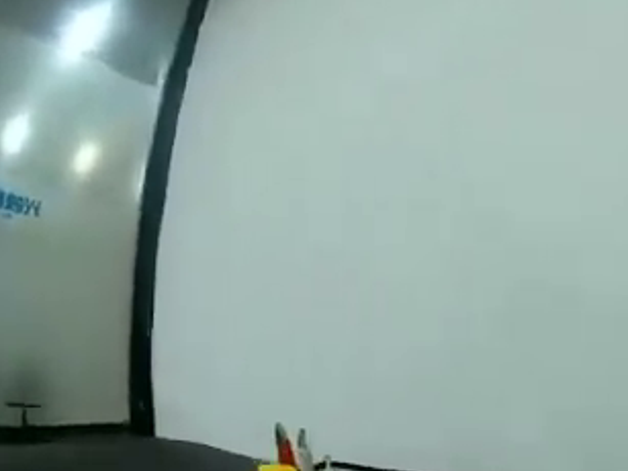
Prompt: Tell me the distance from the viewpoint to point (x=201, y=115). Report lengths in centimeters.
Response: approximately 116.9 centimeters

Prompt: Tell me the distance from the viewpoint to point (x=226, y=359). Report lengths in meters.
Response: approximately 0.880 meters

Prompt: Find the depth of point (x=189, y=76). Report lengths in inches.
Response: approximately 50.8 inches

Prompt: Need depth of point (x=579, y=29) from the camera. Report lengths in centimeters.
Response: approximately 56.5 centimeters

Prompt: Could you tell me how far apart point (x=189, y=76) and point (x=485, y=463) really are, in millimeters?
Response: approximately 1306 millimeters

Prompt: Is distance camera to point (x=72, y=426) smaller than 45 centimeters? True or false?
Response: false

